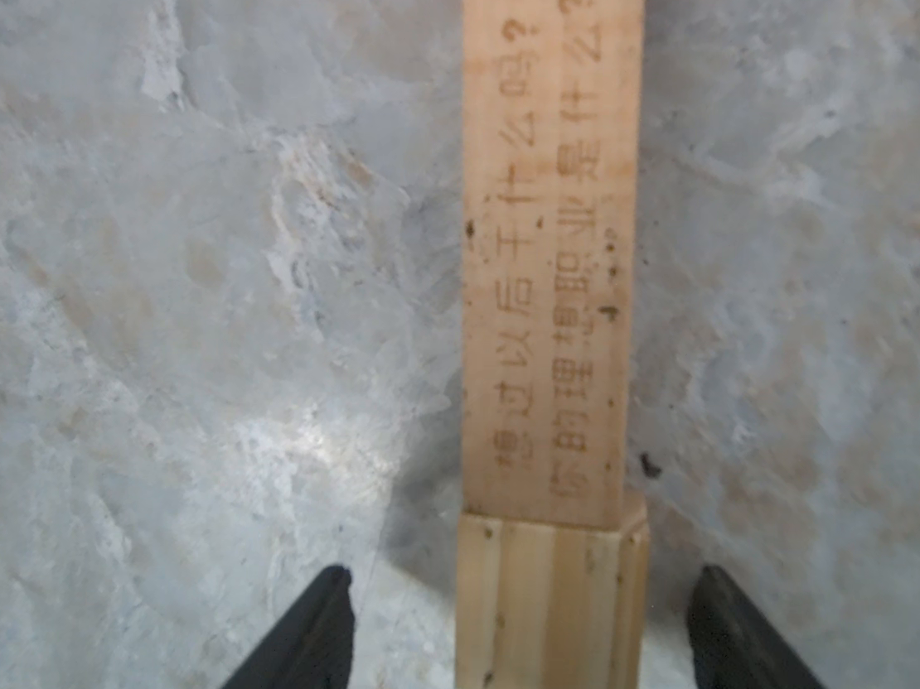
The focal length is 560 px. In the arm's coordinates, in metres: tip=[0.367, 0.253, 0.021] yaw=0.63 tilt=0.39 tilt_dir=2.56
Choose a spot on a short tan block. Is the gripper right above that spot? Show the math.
Short tan block: pixel (549, 582)
Going straight down, the gripper lands at: (530, 597)
Offset right in the picture ≈ 0.004 m
Offset up in the picture ≈ 0.008 m
Picture right, in the arm's axes = (cos(yaw), sin(yaw)) = (cos(0.63), sin(0.63)) = (0.808, 0.589)
Picture up, in the arm's axes = (-sin(yaw), cos(yaw)) = (-0.589, 0.808)
Move = offset right × picture right + offset up × picture up = 0.004 × (0.808, 0.589) + 0.008 × (-0.589, 0.808) = (-0.001, 0.009) m
Goal = tip + move = (0.367, 0.253) + (-0.001, 0.009) = (0.366, 0.262) m
Length of the move = √((-0.001)² + 0.009²) = 0.009 m
Lined up (within 0.02 m)? 0.009 < 0.02, so yes
